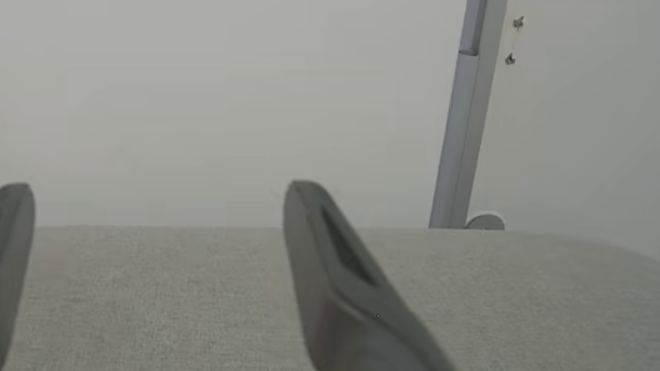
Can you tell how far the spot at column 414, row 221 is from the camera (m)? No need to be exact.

0.71 metres

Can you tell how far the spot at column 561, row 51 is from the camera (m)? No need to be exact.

0.73 metres

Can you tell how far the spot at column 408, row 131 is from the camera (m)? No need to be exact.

0.66 metres

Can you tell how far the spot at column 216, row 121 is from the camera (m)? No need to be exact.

0.61 metres

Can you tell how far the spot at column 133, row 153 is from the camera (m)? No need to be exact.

0.60 metres

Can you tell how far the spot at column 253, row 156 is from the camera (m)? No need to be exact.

0.64 metres

